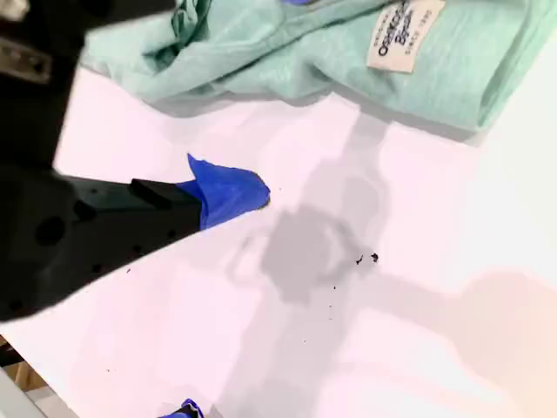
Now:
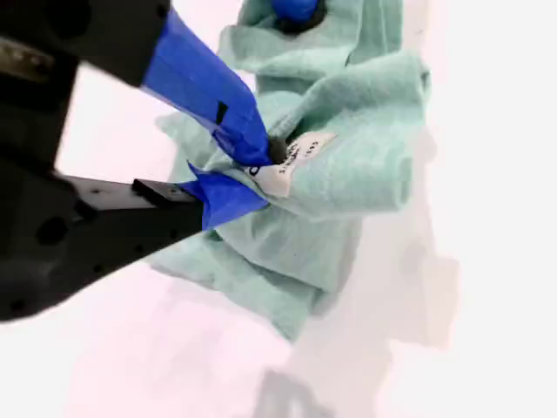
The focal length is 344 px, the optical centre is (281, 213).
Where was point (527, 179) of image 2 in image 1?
out of view
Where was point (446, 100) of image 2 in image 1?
out of view
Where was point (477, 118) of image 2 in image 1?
out of view
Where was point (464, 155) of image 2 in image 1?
out of view
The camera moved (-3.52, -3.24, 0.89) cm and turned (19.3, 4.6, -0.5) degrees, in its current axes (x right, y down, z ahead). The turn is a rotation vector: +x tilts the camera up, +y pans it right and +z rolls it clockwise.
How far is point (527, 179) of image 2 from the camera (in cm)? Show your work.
In image 1: out of view, so can't triangulate
Depth by eye ≈ 10.9 cm
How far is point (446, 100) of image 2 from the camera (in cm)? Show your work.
In image 1: out of view, so can't triangulate
Depth by eye ≈ 13.0 cm
